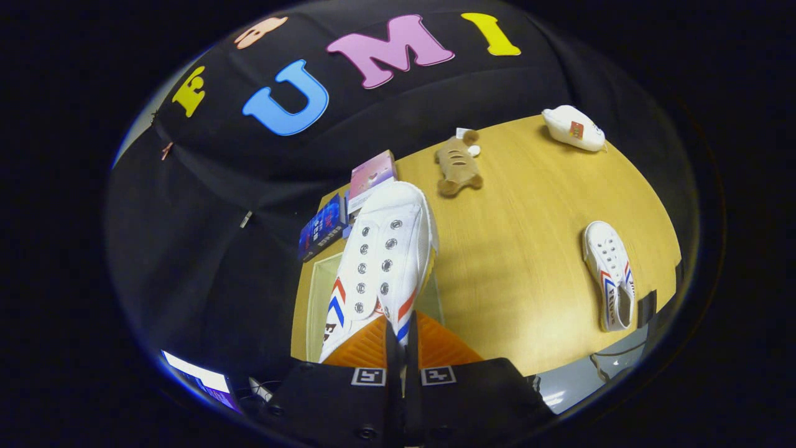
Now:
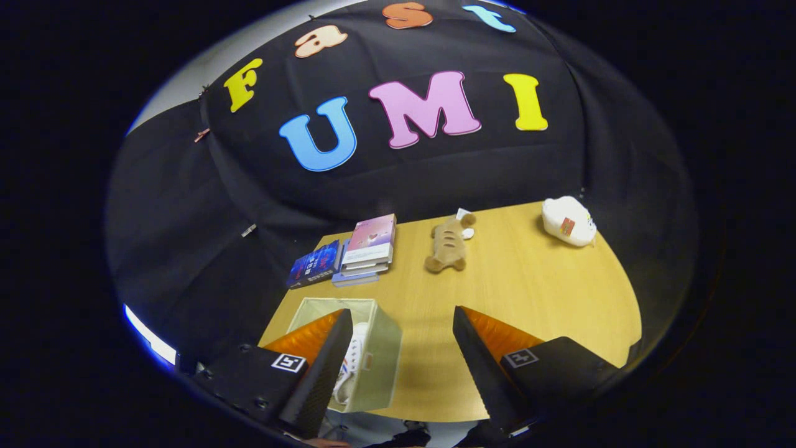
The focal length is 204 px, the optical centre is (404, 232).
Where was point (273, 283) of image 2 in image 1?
[289, 264]
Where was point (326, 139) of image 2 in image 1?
[294, 101]
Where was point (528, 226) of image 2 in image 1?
[535, 136]
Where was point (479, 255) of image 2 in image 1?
[494, 170]
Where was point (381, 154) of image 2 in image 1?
[358, 97]
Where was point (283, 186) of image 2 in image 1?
[265, 161]
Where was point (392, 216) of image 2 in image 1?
[387, 152]
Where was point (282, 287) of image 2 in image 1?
[296, 264]
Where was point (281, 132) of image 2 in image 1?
[244, 111]
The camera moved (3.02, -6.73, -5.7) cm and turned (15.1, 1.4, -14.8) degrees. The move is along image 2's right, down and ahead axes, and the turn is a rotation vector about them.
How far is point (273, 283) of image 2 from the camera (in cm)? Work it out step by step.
Match in image 1: (289, 264)
Lens distortion: too large to triangulate
Depth by eye ≈ 98.7 cm
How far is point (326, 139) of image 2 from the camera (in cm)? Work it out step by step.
Match in image 1: (294, 101)
Lens distortion: too large to triangulate
Depth by eye ≈ 70.9 cm
